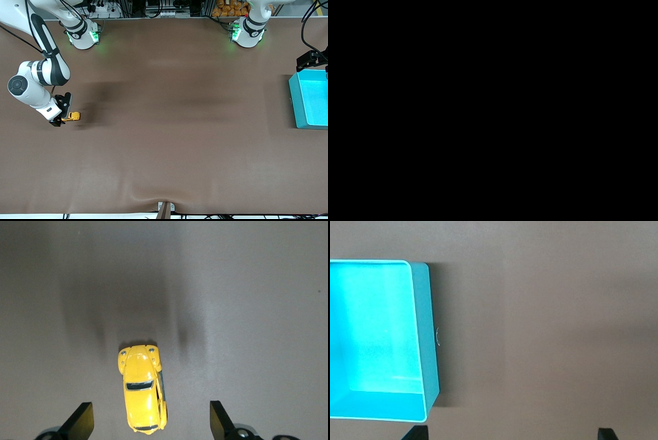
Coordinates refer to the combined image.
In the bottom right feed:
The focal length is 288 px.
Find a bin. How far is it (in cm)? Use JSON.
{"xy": [429, 340], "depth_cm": 60.9}
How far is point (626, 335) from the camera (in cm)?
61.5
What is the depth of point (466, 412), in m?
0.687
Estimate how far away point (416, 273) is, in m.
0.534
